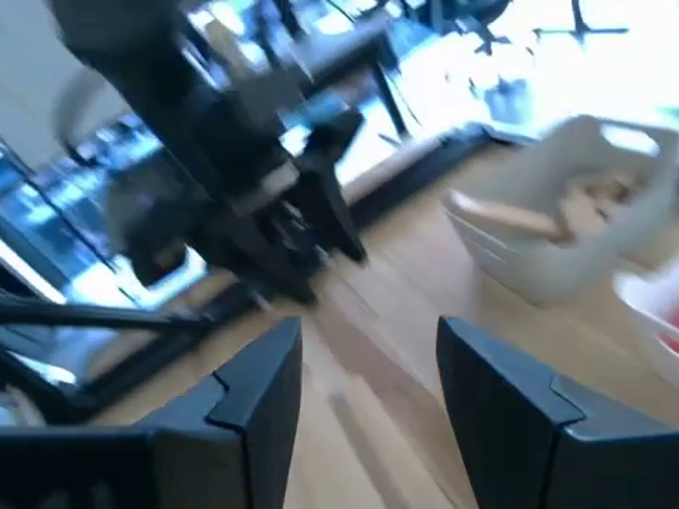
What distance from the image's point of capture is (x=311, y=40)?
1235mm

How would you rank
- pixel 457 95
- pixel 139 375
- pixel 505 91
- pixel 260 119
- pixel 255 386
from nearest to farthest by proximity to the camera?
pixel 255 386
pixel 260 119
pixel 139 375
pixel 505 91
pixel 457 95

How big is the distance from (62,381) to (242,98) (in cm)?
54.8

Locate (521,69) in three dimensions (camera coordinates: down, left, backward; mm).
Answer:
(-1269, -1248, -3166)

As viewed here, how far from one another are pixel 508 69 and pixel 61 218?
11.041ft

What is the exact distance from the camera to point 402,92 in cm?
330.4

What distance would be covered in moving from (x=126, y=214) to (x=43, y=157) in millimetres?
3485

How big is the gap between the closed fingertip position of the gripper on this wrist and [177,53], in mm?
227

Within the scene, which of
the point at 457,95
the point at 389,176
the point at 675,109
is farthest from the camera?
the point at 457,95

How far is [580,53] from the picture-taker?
2982mm

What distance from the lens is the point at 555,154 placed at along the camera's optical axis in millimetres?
549

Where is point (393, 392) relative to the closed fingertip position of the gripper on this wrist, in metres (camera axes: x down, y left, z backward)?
(0.115, -0.044, -0.336)

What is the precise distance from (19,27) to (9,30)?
59mm

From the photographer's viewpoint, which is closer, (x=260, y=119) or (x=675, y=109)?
(x=260, y=119)

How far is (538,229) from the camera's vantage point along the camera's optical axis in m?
0.48

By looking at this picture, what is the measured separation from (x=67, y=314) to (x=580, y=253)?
57.8 cm

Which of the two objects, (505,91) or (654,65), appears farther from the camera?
(505,91)

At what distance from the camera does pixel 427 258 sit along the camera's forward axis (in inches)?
22.72

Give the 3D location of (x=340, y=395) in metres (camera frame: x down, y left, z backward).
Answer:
(0.144, -0.001, -0.470)

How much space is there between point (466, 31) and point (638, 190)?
3.33 meters

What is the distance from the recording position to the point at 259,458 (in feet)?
0.22

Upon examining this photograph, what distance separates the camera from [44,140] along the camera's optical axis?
10.076 feet

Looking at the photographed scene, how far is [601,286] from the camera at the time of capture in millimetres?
434

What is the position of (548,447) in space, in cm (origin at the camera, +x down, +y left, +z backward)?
(2.6, -2.8, -6.2)

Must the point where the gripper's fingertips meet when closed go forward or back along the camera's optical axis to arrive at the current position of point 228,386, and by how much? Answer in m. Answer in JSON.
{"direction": "back", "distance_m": 0.039}

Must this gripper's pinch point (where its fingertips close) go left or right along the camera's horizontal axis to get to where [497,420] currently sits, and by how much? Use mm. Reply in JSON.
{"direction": "right", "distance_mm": 18}

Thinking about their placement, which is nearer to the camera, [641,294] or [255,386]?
[255,386]
